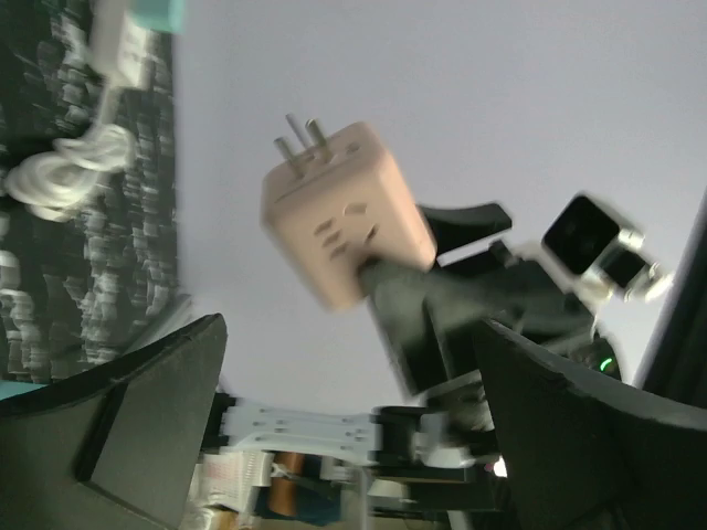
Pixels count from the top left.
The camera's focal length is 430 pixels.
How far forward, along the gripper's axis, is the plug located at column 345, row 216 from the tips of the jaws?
~41 mm
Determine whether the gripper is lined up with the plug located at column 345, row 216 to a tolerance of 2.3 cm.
yes
